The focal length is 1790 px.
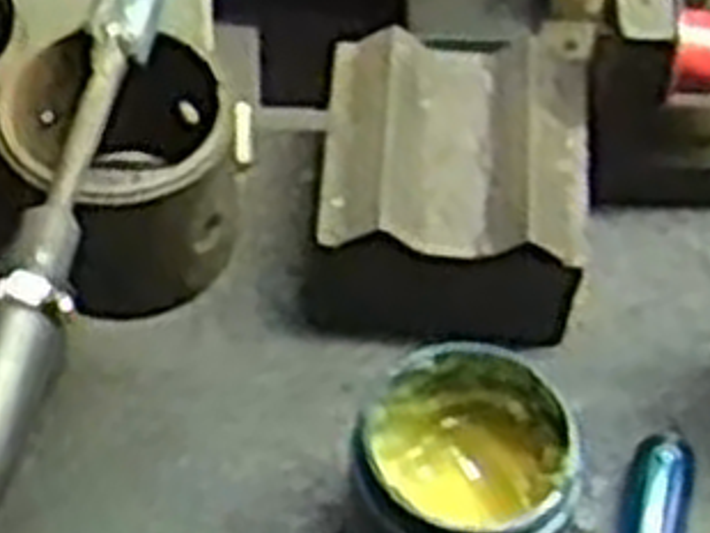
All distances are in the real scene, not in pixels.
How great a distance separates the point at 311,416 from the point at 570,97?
0.193 m

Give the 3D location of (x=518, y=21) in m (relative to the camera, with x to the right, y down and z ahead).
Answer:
(0.112, -0.169, 1.240)

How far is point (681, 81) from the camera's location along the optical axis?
836mm

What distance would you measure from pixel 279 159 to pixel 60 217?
0.324 metres

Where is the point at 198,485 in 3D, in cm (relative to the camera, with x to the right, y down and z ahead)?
(-7.1, 10.0, 81.5)

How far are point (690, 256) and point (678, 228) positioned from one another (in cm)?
1.5

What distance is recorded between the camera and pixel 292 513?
2.670ft

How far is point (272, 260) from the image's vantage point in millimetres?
893

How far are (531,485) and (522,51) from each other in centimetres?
21.3

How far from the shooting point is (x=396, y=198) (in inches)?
31.90

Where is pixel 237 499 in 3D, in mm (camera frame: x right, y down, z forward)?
(-53, 106, 816)

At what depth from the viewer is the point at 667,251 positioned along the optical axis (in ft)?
2.989

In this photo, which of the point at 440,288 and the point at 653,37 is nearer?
the point at 653,37

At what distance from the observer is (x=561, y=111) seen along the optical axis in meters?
0.838

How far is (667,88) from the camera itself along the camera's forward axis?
0.832 m

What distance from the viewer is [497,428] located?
0.777m

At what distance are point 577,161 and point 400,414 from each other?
154 millimetres

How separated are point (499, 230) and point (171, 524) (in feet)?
0.649

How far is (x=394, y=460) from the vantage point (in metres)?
0.783

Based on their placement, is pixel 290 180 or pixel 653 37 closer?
pixel 653 37
